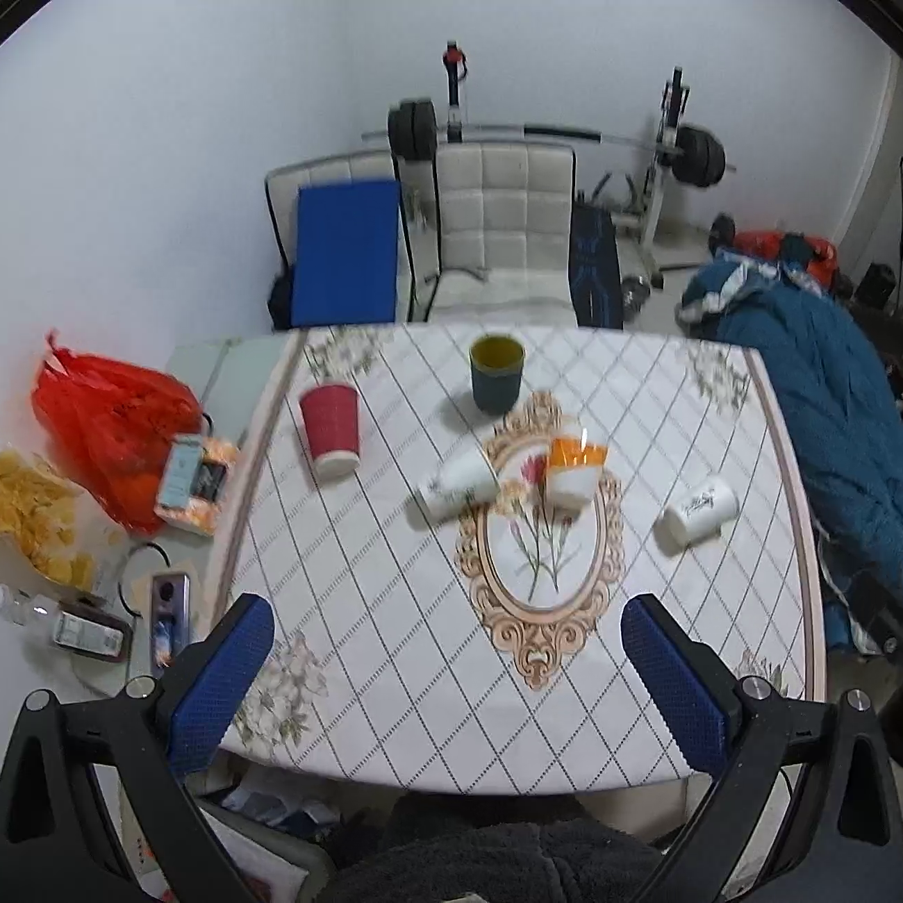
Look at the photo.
Before grasping, the arm should get the red bag at column 108, row 424 into the image centre. Should the camera yaw left or right?
[A] left
[B] right
Answer: A
If the robot grabbed the red cup at column 330, row 431 when it meant to grab the dark green cup at column 496, row 373, did it err to the right or left?
[A] left
[B] right
Answer: A
Suppose a robot drags the red bag at column 108, row 424 a little to the right. Relative to the image, is that away from the centre or toward the centre?
[A] toward the centre
[B] away from the centre
Answer: A
From the camera's view, is the claim 'the red cup at column 330, row 431 is not right of the dark green cup at column 496, row 373' mistaken?
[A] yes
[B] no
Answer: B
